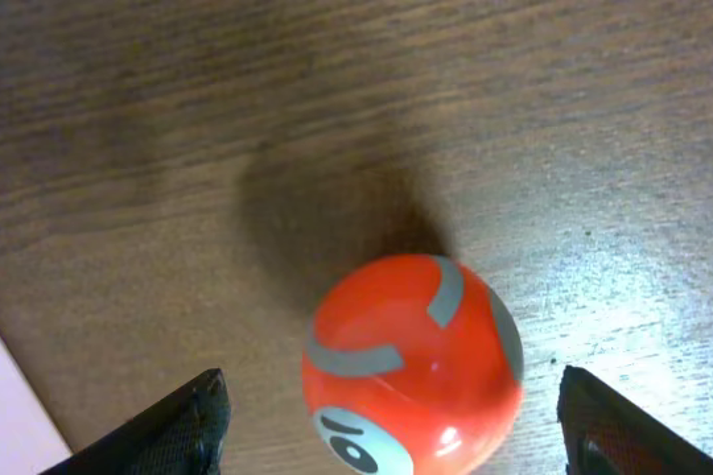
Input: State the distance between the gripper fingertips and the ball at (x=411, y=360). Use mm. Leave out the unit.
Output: 10
